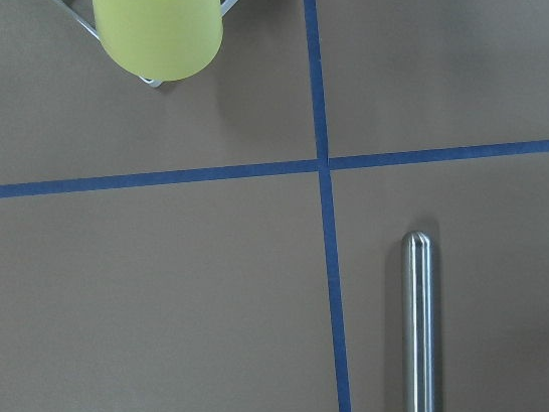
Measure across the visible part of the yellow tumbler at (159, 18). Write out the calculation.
Physical size ≈ 6.7 cm
Endpoints: (96, 18), (221, 18)
Apparent size = 221 - 96 = 125 px
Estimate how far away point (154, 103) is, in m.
0.370
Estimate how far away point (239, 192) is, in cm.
37.4
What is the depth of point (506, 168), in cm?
38.5
